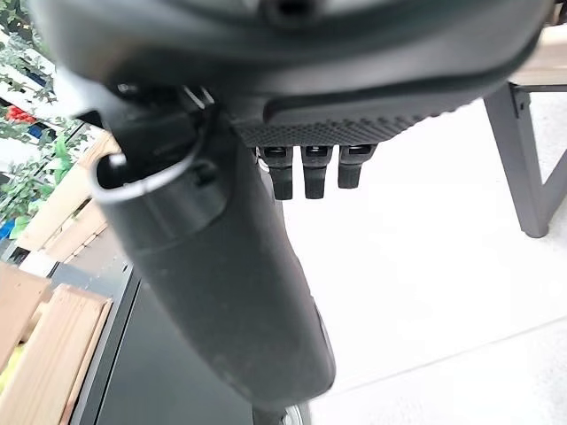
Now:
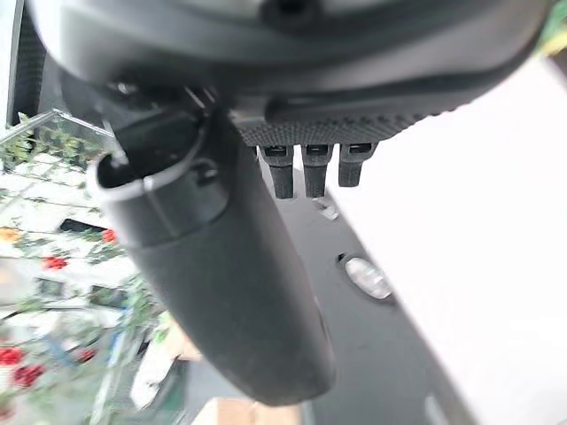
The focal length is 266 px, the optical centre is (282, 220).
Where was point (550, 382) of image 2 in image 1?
[374, 344]
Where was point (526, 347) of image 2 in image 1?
[368, 311]
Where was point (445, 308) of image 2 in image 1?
[322, 267]
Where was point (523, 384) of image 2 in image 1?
[353, 341]
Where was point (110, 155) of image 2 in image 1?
on the gripper
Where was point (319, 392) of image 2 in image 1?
on the gripper
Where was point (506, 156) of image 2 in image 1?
[424, 147]
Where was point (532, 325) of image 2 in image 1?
[380, 294]
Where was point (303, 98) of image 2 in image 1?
on the gripper
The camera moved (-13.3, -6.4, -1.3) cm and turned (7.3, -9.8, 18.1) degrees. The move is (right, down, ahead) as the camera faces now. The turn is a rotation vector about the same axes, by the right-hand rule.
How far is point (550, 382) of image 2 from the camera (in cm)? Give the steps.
Match in image 1: (374, 344)
Lens distortion: too large to triangulate
Depth by eye ~ 44.5 cm
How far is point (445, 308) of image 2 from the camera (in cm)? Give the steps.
Match in image 1: (322, 267)
Lens distortion: small
With the camera's turn undone = (322, 267) rotated by (-7.3, 9.8, -18.1) degrees = (391, 282)
Shift in x = 391 - 445 = -54 px
Pixels from centre = 391 - 282 = 109 px
Depth = (focal length * move right - pixels from centre * move ahead) / shift = (266 * (-13.3) - 109 * (-1.3)) / (-54) = (-3537.8 - (-141.7)) / (-54) = -3396.1 / (-54) = 62.9 cm
